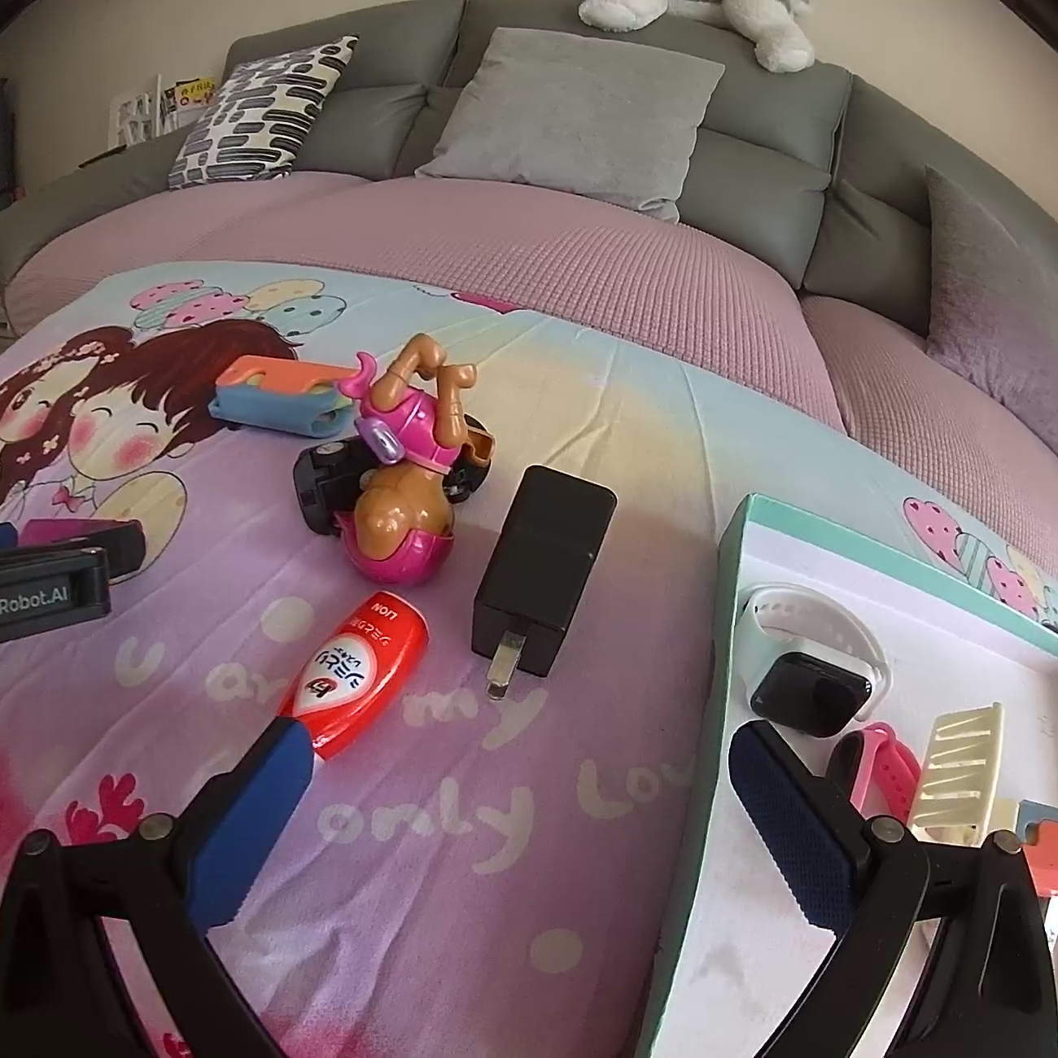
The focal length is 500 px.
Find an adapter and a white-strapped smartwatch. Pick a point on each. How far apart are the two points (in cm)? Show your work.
Adapter: pixel (545, 570), depth ≈ 13.6 cm
White-strapped smartwatch: pixel (814, 676), depth ≈ 12.9 cm
Gap across the image ≈ 8.7 cm
Depth gap = 13.6 − 12.9 = 0.7 cm
Total distance = √(gap across the image² + depth gap²) = √(8.7² + 0.7²) = 8.7 cm
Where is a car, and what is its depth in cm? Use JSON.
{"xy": [325, 485], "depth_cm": 16.3}
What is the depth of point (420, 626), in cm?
14.8
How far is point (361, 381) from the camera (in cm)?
14.1
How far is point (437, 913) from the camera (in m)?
0.110
